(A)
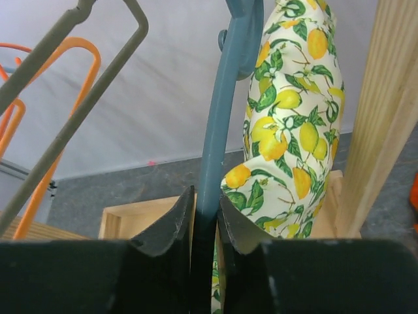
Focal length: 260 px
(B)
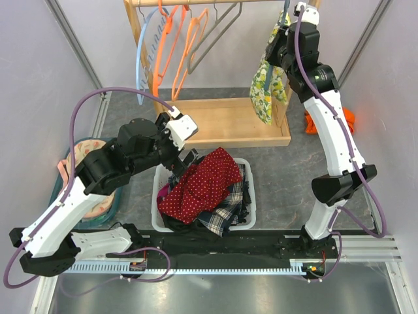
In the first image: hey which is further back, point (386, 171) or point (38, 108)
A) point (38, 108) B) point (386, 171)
A)
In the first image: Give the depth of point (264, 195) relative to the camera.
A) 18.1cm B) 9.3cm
A)
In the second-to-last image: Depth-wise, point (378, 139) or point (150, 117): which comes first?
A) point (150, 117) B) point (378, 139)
B)
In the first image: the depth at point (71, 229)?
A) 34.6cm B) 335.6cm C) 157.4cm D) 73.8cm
D)
